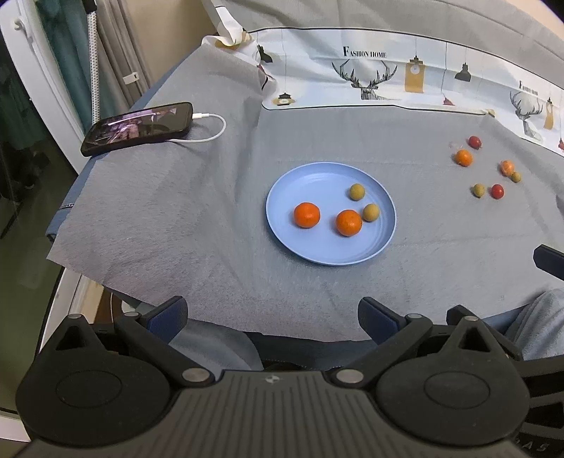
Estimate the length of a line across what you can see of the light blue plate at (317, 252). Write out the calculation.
True span ≈ 19.8 cm
Edges: (265, 214), (396, 214)
Span in pixels = 396 - 265 = 131 px
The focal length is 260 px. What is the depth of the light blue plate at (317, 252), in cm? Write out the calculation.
Depth = focal length × true span / span in pixels = 260 × 19.8 / 131 = 39.3 cm
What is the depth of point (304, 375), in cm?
6.0
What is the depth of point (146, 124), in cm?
29.8
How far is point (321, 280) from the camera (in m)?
0.35
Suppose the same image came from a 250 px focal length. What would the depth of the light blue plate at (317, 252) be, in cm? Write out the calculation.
Depth = focal length × true span / span in pixels = 250 × 19.8 / 131 = 37.8 cm
